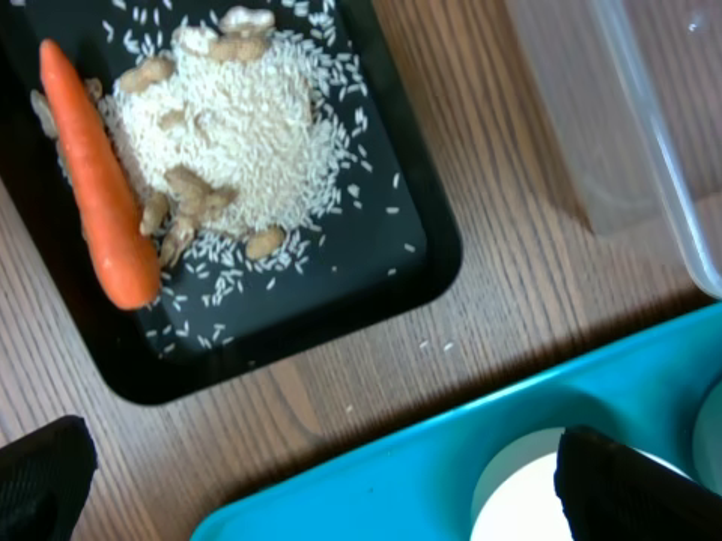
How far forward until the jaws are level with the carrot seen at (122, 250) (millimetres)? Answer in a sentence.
For the fingertips to be even with the carrot seen at (122, 250), the arm must advance 149 millimetres.
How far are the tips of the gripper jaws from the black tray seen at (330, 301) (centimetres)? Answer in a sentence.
Right now, the black tray seen at (330, 301) is 17.4 centimetres from the gripper tips.
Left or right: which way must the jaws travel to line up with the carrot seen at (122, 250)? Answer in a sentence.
To center on the carrot seen at (122, 250), the arm must translate left.
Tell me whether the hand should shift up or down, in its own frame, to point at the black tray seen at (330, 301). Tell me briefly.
Shift down.
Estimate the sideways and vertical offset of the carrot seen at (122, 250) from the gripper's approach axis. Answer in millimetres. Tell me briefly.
The gripper should go 100 millimetres left and 24 millimetres down.
